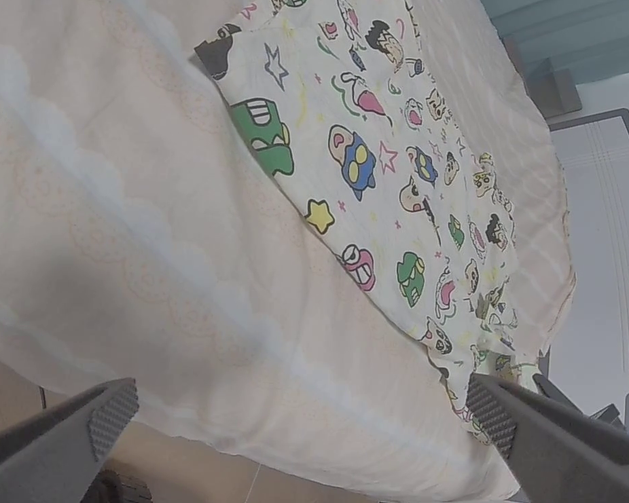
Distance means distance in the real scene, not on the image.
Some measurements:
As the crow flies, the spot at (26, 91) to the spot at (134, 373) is 0.13 meters.
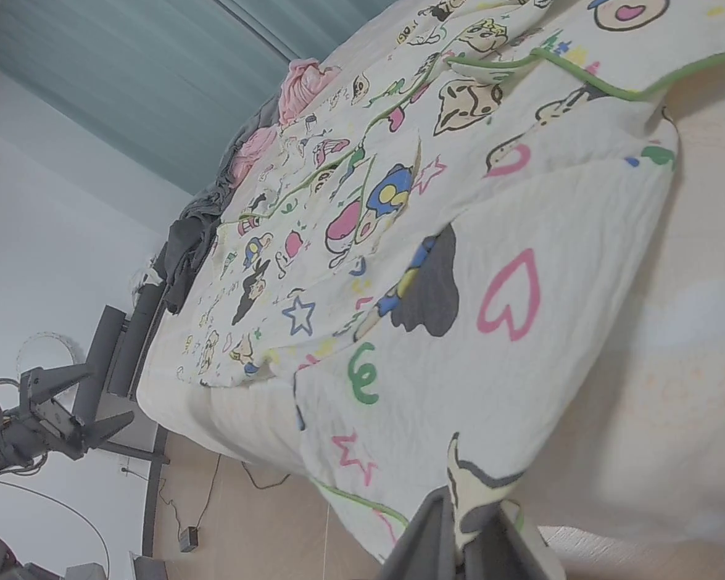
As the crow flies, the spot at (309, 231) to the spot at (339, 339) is 0.14 meters.
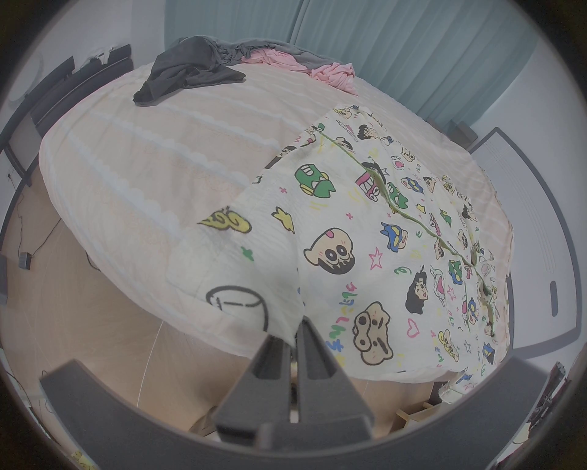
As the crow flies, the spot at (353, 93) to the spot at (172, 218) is 0.68 meters.
